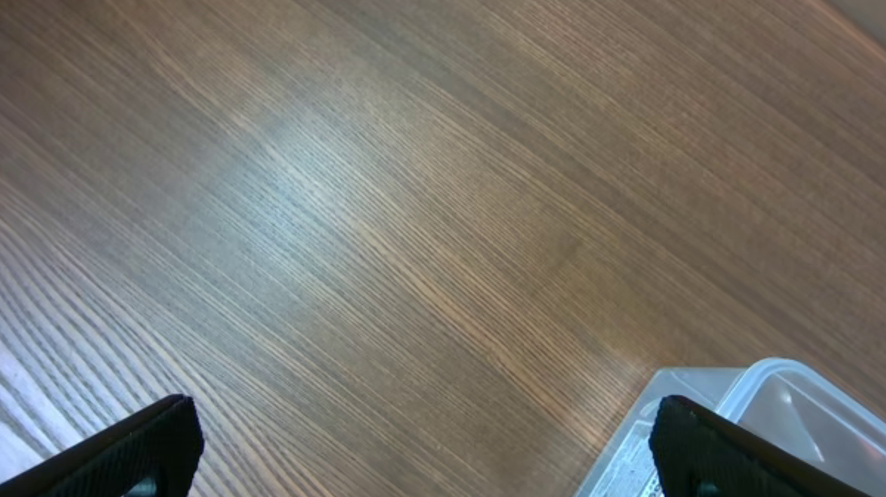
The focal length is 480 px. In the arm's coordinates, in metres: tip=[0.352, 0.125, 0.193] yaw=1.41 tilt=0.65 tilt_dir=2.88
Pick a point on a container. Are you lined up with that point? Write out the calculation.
Container: at (808, 422)
Where the gripper would land, going straight down: (403, 364)
Offset right in the picture ≈ 0.268 m
Offset up in the picture ≈ -0.037 m
Picture right, in the arm's axes = (cos(yaw), sin(yaw)) = (cos(1.41), sin(1.41)) = (0.160, 0.987)
Picture up, in the arm's axes = (-sin(yaw), cos(yaw)) = (-0.987, 0.160)
Move = offset right · picture right + offset up · picture up = 0.268 · (0.160, 0.987) + (-0.037) · (-0.987, 0.160) = (0.079, 0.259) m
Goal = tip + move = (0.352, 0.125) + (0.079, 0.259) = (0.431, 0.384) m
Distance to move = √(0.079² + 0.259²) = 0.271 m
Lined up (within 0.02 m)? 0.271 ≥ 0.02, so no
